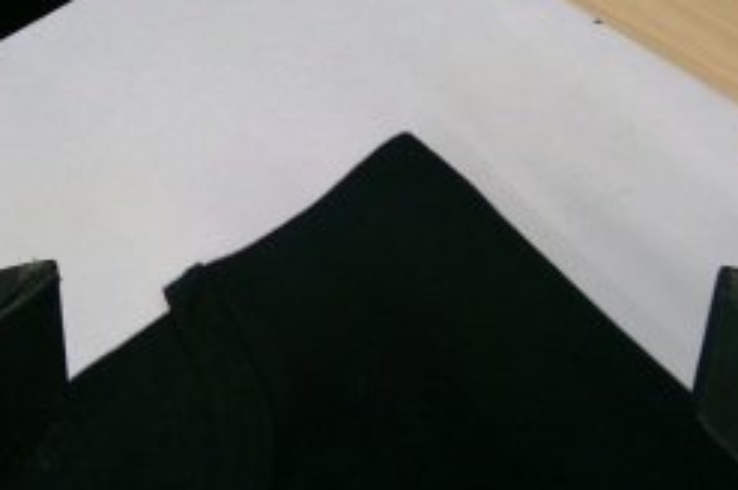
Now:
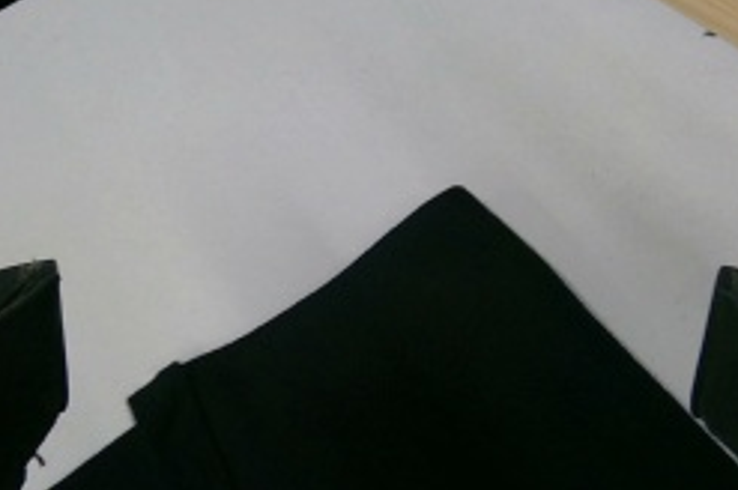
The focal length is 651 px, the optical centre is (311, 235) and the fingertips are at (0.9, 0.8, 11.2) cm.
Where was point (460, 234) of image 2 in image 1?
[411, 167]
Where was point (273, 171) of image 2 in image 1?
[265, 131]
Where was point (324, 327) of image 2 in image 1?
[309, 237]
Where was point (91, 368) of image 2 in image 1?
[129, 273]
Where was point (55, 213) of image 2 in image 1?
[95, 170]
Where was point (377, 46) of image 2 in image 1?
[346, 36]
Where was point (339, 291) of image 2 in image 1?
[322, 210]
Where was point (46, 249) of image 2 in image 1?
[89, 196]
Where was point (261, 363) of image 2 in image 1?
[265, 268]
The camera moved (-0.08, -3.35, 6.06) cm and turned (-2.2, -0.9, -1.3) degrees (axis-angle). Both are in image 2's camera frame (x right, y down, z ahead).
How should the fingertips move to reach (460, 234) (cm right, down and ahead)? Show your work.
Same point in image 1: (411, 167)
Lens distortion: small
Without the rotation = (411, 167) rotated by (2.2, 0.9, 1.3) degrees = (424, 144)
Shift in y = 144 - 234 = -90 px
Pixels from centre = 144 - 235 = -91 px
Depth = (focal length * move down - pixels from centre * move ahead) / shift = (651 * (-3.35) - (-91) * 6.06) / (-90) = (-2180.85 - (-551.46)) / (-90) = -1629.39 / (-90) = 18.1 cm
Right of the camera = (x - centre x) * depth / focal length = (460 - 311) * 18.1 / 651 = 4.1 cm
Down from the camera = (y - centre y) * depth / focal length = (234 - 235) * 18.1 / 651 = 0.0 cm
Offset = (right, down, depth) - fingertips = (4.1, 0.0, 18.1) - (0.9, 0.8, 11.2) = (3.2, -0.8, 6.9) cm
If I closed now, would that point be between the fingertips? no
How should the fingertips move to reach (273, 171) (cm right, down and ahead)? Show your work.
Same point in image 1: (265, 131)
Lens distortion: small
Without the rotation = (265, 131) rotated by (2.2, 0.9, 1.3) degrees = (278, 104)
Shift in y = 104 - 171 = -67 px
Pixels from centre = 104 - 235 = -131 px
Depth = (focal length * move down - pixels from centre * move ahead) / shift = (651 * (-3.35) - (-131) * 6.06) / (-67) = (-2180.85 - (-793.86)) / (-67) = -1386.99 / (-67) = 20.7 cm
Right of the camera = (x - centre x) * depth / focal length = (273 - 311) * 20.7 / 651 = -1.2 cm
Down from the camera = (y - centre y) * depth / focal length = (171 - 235) * 20.7 / 651 = -2.0 cm
Offset = (right, down, depth) - fingertips = (-1.2, -2.0, 20.7) - (0.9, 0.8, 11.2) = (-2.1, -2.8, 9.5) cm
If I closed now, would that point be between the fingertips? no
